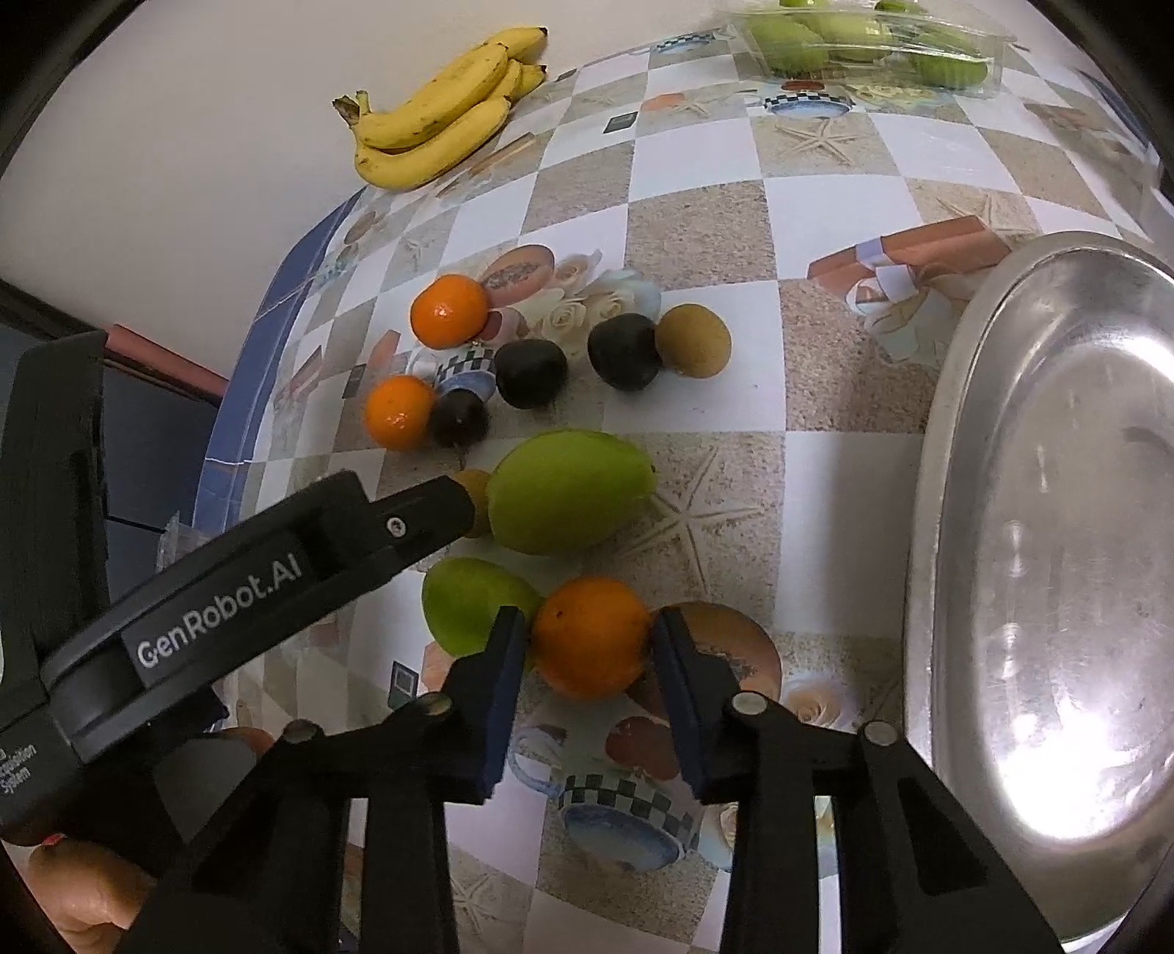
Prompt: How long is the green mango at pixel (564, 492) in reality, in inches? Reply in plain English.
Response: 2.1 inches.

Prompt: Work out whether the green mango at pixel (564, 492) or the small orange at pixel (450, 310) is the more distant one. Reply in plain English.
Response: It would be the small orange.

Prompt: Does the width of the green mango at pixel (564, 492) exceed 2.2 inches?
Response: No

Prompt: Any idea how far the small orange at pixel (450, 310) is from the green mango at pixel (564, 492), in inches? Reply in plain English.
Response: It's about 4.7 inches.

